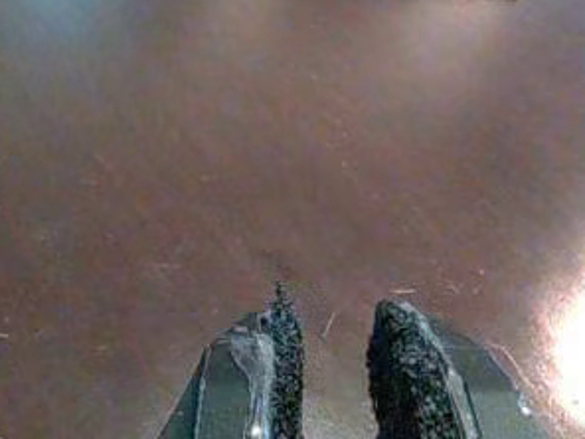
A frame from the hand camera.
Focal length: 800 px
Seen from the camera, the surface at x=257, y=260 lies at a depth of 17 cm.
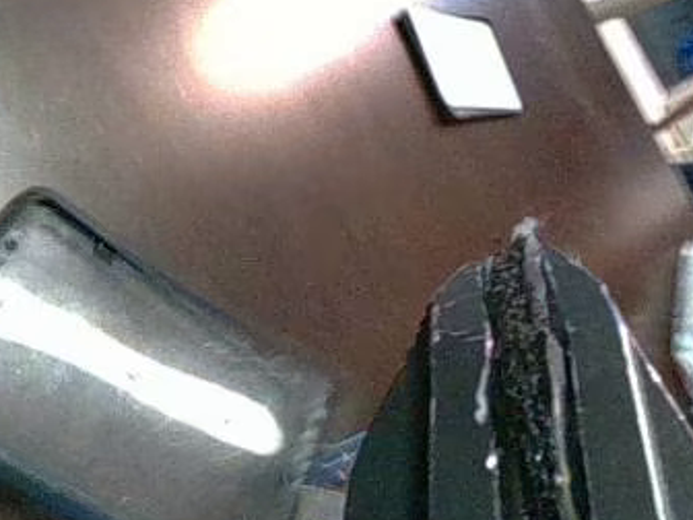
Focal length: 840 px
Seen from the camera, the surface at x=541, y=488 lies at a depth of 7 cm.
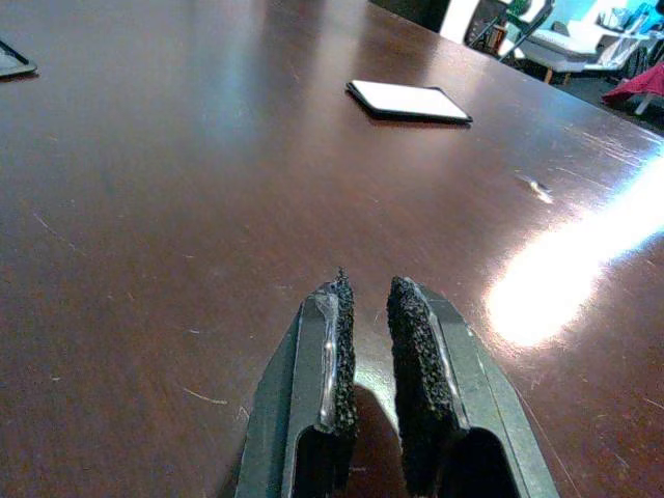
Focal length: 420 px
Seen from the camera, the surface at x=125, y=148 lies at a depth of 19 cm.
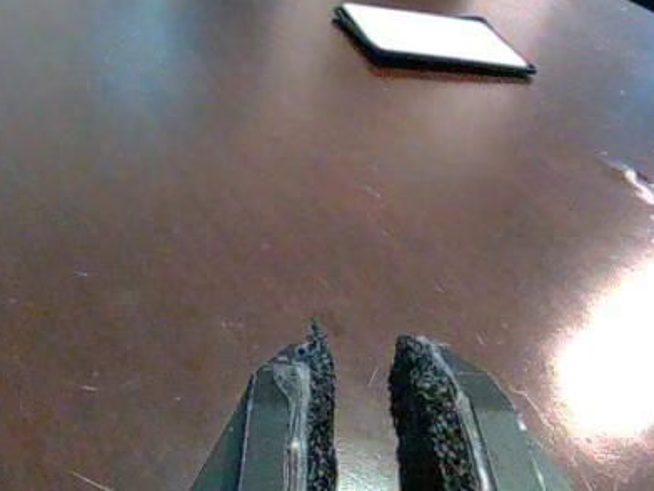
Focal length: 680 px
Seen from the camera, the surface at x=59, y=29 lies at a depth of 25 cm.
